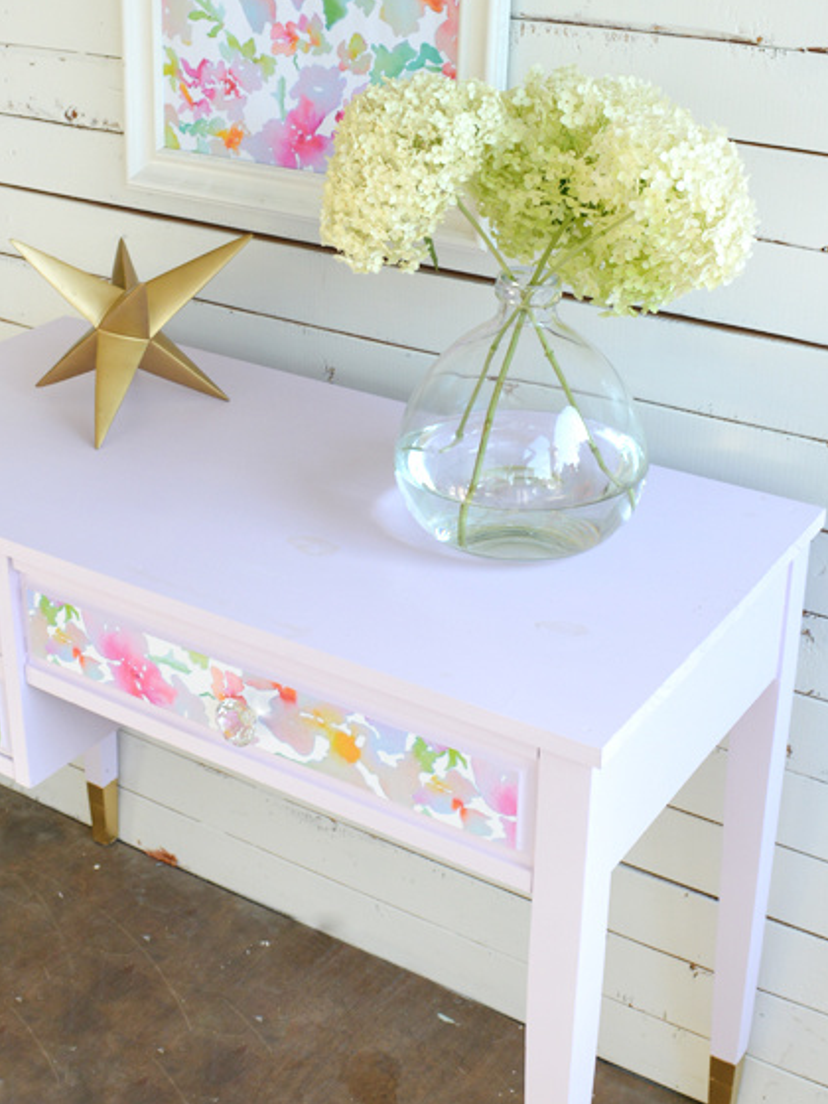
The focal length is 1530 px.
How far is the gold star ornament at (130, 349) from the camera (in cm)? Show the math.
Endpoints: (13, 243), (247, 243)
Real size ≈ 25.7 cm
Size in pixels = 247 − 13 = 234 px
Distance from the camera = focal length × real size / size in pixels = 1530 × 25.7 / 234 = 168.0 cm
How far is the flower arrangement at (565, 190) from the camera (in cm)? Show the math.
Endpoints: (332, 149), (754, 217)
Real size ≈ 35.2 cm
Size in pixels = √((754 − 332)² + (217 − 149)²) = 427 px
Distance from the camera = focal length × real size / size in pixels = 1530 × 35.2 / 427 = 126.1 cm
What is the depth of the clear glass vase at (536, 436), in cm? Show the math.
Endpoints: (522, 268), (520, 561)
Real size ≈ 26.3 cm
Size in pixels = √((522 − 520)² + (561 − 268)²) = 293 px
Distance from the camera = focal length × real size / size in pixels = 1530 × 26.3 / 293 = 137.3 cm
